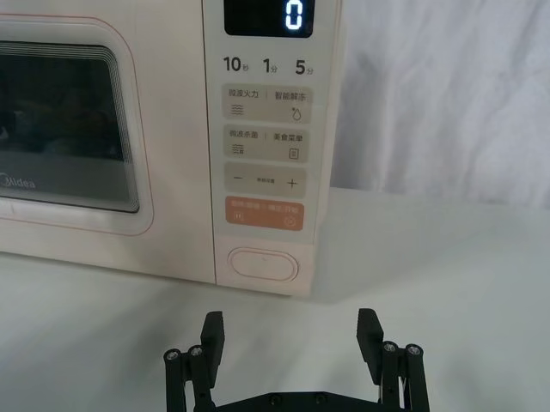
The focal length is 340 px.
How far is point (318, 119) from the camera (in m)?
0.22
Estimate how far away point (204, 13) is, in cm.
20.0
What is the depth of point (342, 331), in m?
0.27
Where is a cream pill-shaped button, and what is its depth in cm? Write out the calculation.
Pixel: (259, 263)
Edge pixels: (229, 259), (297, 269)
Size in pixels = √((297 − 229)² + (269 − 259)²) = 69 px
Physical size ≈ 5.6 cm
Distance from the camera = focal length × physical size / size in pixels = 340 × 5.6 / 69 = 27.6 cm
